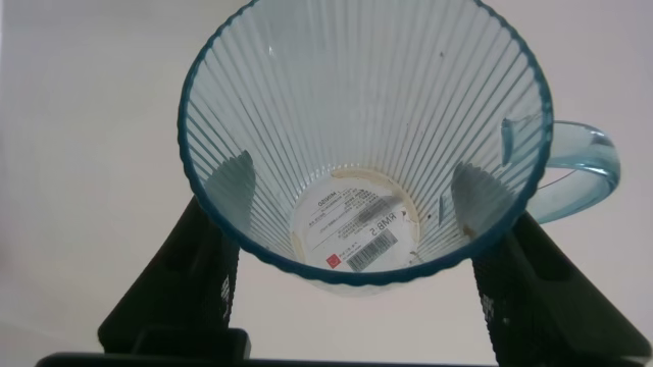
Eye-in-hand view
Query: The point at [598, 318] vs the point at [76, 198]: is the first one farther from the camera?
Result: No
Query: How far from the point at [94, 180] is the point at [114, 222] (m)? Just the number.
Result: 0.053
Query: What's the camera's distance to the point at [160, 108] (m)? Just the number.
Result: 0.328
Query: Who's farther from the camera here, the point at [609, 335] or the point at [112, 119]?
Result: point at [112, 119]
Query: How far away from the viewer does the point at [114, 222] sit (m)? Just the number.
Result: 0.384
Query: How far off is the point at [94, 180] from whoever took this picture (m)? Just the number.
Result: 0.376
